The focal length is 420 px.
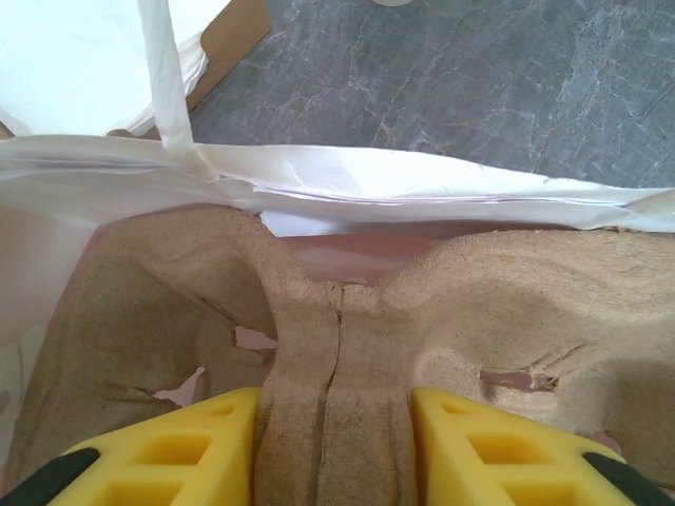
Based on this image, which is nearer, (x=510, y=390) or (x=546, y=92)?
(x=510, y=390)

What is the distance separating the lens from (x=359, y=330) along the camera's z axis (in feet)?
0.271

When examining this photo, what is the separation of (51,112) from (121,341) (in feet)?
0.862

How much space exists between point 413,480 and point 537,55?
1.189ft

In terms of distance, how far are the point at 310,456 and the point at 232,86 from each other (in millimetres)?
331

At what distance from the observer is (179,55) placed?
11.63 inches

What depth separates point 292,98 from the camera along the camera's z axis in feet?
1.112

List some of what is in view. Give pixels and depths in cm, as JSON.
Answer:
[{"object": "pulp carrier", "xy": [348, 349], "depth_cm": 8.1}]

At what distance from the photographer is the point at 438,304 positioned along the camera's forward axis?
3.48 inches

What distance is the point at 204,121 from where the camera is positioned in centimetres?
34.1

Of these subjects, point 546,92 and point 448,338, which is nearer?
point 448,338

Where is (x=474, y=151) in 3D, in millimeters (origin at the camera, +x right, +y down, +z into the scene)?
(112, -81, 328)

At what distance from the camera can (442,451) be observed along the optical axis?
0.068 metres

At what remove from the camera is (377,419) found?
0.246ft

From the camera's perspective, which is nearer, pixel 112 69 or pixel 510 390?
pixel 510 390

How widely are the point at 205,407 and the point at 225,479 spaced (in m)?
0.021

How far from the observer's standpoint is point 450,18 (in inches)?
13.36

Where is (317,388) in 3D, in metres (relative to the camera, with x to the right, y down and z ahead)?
(-0.003, 0.025, 0.077)
